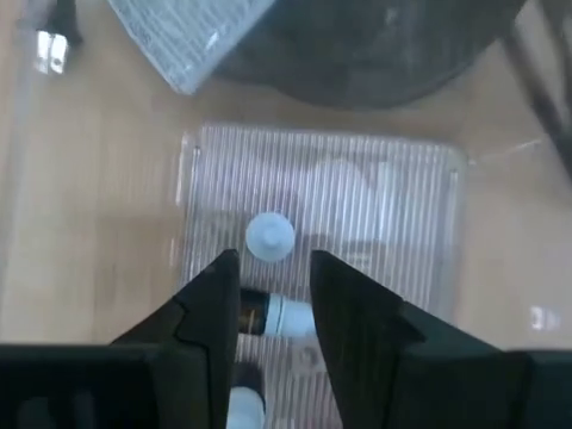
- camera image wise should i go up or down to be aiming at the bottle seen at (277,318)
- down
- tcp to the white cap seen at (271,236) along the approach axis, how far
Answer in centimetres.
- roughly 5.2 cm
- How far left/right must the TCP travel to sit in line with the bottle seen at (277,318)? Answer in centimetres.
- right: 0.5 cm
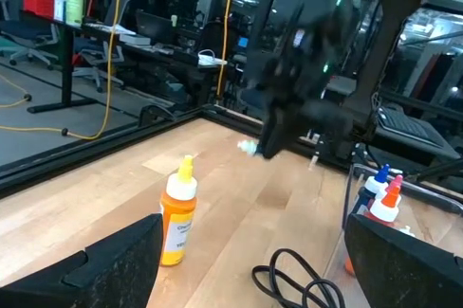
- tcp to the orange bottle seen at (178,213) along the approach axis, how far
Answer in centimetres.
- roughly 16.8 cm
- How far left/right must the TCP travel to sit in line with the orange bottle seen at (178,213)? Answer in centimetres.
- left: 5.0 cm
